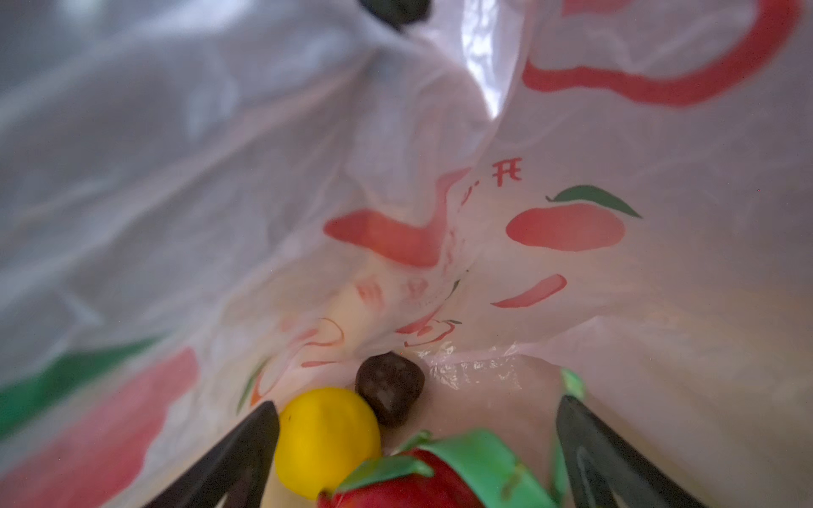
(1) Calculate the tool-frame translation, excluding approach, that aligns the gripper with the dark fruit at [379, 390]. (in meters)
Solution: 0.027 meters left, then 0.114 meters down
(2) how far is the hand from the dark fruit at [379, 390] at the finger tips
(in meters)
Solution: about 0.153 meters
